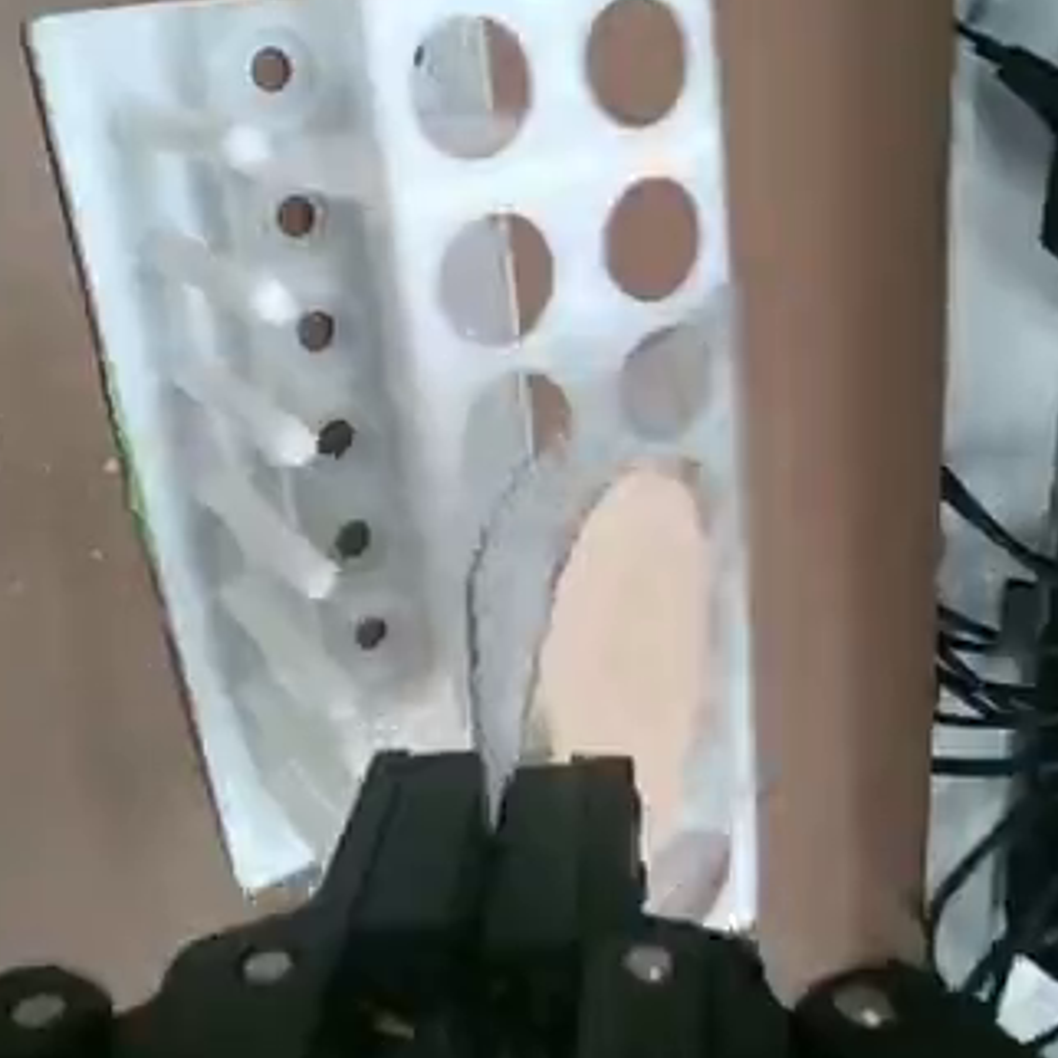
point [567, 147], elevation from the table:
97mm
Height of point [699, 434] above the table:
97mm
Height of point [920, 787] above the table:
0mm
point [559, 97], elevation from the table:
97mm
